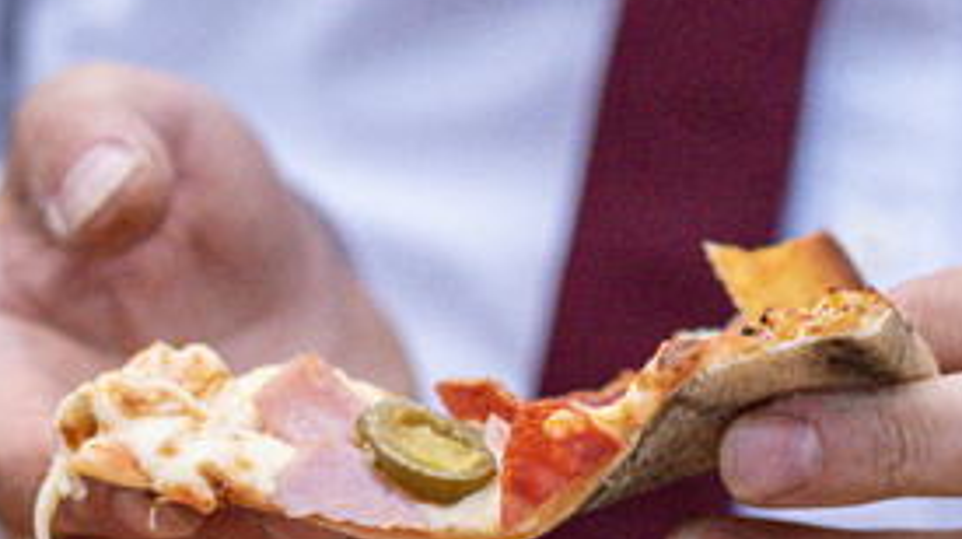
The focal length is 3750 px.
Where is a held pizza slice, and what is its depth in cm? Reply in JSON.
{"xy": [481, 418], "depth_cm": 69.0}
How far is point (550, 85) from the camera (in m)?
0.911
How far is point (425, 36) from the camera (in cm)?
92.3
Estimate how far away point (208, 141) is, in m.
0.781
